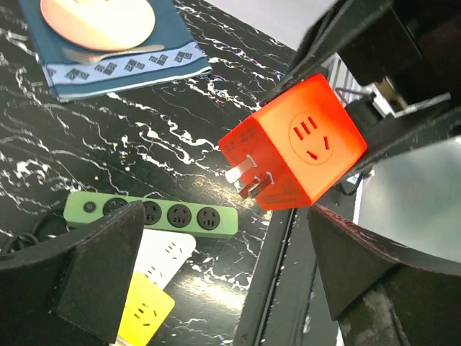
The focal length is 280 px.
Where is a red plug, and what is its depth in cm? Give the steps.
Position in the image: (293, 148)
Edge pixels: (262, 108), (321, 196)
Size in the image = √((321 − 262)² + (196 − 108)²) = 106 px
Physical size ≈ 5.8 cm
Depth = focal length × physical size / size in the image = 280 × 5.8 / 106 = 15.3 cm
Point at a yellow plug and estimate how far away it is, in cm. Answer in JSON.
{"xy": [148, 305], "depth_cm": 30.7}
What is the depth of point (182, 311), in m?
0.396
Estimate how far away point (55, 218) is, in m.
0.396
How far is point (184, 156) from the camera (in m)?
0.501
